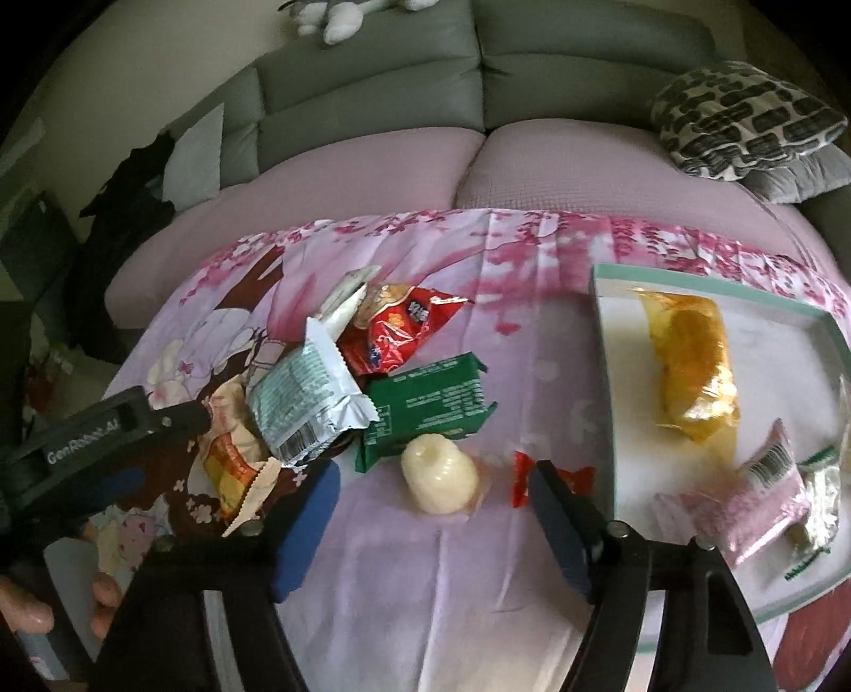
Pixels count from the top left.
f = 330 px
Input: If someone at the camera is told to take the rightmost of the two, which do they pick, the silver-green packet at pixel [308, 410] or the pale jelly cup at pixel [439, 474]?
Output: the pale jelly cup
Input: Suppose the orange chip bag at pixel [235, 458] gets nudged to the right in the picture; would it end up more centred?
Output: yes
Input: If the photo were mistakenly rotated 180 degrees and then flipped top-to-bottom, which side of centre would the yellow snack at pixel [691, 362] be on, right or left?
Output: left
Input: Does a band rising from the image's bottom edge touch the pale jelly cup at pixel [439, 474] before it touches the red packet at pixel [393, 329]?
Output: yes
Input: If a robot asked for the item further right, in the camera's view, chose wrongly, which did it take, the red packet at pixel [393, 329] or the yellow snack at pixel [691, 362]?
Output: the red packet
